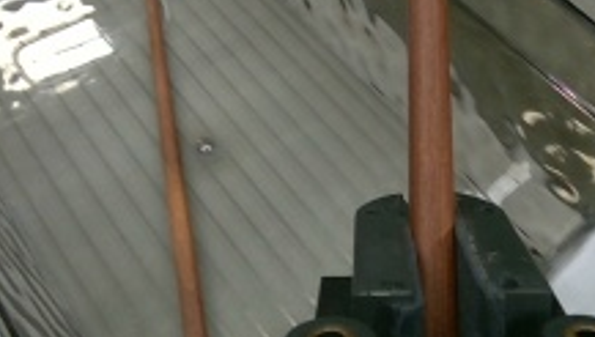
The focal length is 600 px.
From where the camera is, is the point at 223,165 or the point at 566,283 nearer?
the point at 566,283

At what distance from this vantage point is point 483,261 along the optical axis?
78mm

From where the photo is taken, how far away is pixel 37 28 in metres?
0.293

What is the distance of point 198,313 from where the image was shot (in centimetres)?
20.8

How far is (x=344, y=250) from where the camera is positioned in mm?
222

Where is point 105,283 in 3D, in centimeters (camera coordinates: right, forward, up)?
(-6.8, 22.1, -4.1)

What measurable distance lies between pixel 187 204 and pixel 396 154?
0.085 m

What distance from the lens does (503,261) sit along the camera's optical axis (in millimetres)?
78

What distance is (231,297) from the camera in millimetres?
214

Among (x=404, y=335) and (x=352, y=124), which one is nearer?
(x=404, y=335)

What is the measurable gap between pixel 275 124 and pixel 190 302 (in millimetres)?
84

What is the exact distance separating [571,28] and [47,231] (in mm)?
199

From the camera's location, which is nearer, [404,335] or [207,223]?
[404,335]

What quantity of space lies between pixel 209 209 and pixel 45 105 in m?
0.090

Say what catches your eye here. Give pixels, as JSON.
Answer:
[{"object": "brown chopstick", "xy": [426, 80]}]

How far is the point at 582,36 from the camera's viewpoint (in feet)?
0.595

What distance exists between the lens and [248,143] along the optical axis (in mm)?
251

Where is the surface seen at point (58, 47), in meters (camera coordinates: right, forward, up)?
(-0.105, 0.286, 0.054)
